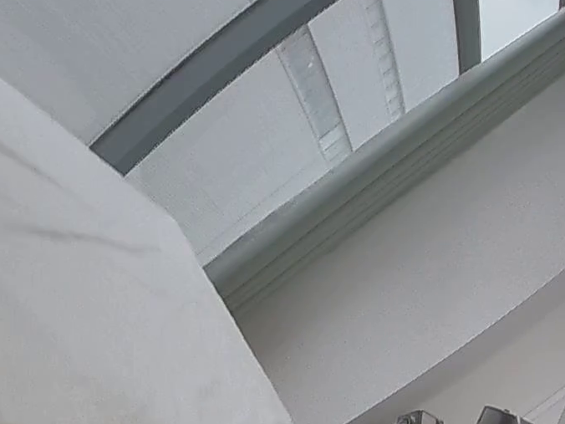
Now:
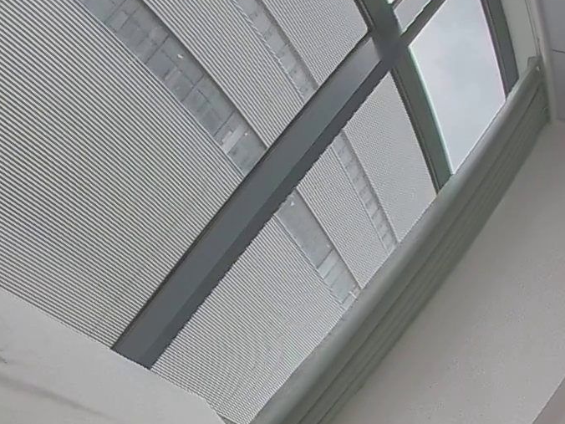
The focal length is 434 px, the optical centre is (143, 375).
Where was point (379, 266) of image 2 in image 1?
[379, 130]
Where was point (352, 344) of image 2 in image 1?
[333, 201]
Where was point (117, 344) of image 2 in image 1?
[94, 145]
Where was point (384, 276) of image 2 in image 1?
[383, 141]
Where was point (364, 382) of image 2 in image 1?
[337, 244]
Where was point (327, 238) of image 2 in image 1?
[329, 86]
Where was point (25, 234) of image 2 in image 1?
[10, 11]
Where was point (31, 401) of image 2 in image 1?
out of view
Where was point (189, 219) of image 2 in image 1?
[191, 28]
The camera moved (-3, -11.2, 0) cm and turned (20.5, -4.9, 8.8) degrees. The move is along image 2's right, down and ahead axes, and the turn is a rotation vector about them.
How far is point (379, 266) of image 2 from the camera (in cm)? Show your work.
Same point in image 1: (379, 130)
Lens distortion: too large to triangulate
Depth by eye ≈ 189.3 cm
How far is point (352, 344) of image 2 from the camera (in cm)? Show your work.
Same point in image 1: (333, 201)
Lens distortion: too large to triangulate
Depth by eye ≈ 185.0 cm
